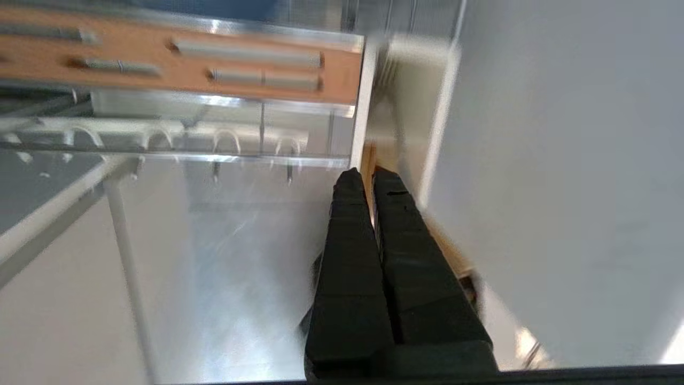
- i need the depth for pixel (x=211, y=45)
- 28.4 centimeters
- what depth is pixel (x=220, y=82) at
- 29.4 centimeters
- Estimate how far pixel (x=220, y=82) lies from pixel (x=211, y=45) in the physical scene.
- 2.9 centimeters
